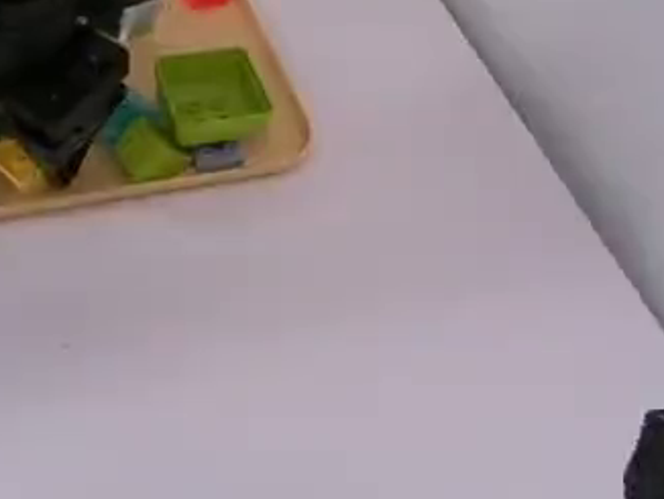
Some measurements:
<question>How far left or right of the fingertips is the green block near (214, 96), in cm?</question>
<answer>2.5 centimeters to the left</answer>
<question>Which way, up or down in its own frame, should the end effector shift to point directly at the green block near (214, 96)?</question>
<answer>down</answer>
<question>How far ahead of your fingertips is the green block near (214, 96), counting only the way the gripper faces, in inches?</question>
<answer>16.0 inches</answer>
